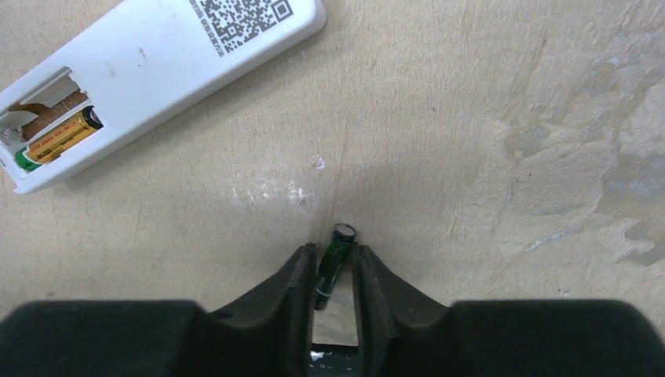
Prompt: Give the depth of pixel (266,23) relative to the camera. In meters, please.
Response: 0.106 m

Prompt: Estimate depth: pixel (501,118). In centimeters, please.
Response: 12.6 cm

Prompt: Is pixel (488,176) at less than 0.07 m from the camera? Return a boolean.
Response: false

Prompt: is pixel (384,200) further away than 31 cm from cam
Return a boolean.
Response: false

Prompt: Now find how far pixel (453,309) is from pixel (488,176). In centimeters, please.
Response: 11.2 cm

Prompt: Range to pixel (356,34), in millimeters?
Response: 123 mm

